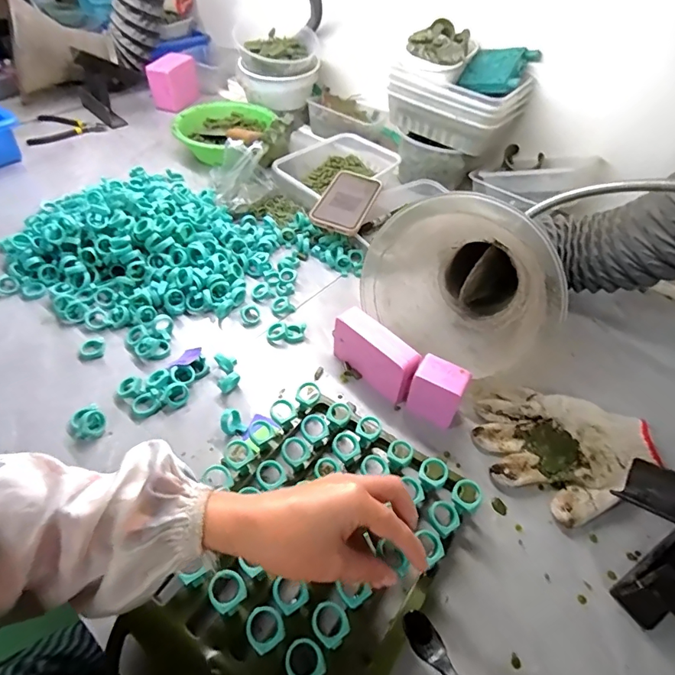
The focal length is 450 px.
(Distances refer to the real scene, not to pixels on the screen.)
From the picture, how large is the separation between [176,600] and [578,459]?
0.417 metres

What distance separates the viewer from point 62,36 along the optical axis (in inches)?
37.52

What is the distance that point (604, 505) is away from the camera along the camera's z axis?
0.454m

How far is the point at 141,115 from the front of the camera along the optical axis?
3.313 ft

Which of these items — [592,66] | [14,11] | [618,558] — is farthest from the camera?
[14,11]

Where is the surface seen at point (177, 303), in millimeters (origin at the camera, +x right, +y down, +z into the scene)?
(-223, -48, 622)

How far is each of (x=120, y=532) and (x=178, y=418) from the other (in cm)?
24.1

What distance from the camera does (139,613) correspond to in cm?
34.4

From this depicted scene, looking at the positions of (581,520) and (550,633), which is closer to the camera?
(550,633)

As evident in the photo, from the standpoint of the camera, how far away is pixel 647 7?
2.208 feet

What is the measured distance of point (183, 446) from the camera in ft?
1.576

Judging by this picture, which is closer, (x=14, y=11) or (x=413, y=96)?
(x=413, y=96)

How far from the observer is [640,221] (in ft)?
1.733

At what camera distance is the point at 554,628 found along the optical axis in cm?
39.1

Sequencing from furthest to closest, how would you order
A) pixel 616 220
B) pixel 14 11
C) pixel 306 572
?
pixel 14 11
pixel 616 220
pixel 306 572

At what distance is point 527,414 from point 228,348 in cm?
37.6

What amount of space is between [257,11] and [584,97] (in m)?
0.905

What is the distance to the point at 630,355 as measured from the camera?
2.066 ft

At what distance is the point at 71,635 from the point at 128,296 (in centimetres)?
40.1

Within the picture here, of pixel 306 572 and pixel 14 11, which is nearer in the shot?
pixel 306 572

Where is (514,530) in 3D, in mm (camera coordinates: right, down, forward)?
(174, 191, 445)

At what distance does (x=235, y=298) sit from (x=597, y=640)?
534 mm

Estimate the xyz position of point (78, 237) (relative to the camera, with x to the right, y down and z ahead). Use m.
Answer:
(-0.372, -0.144, 0.638)
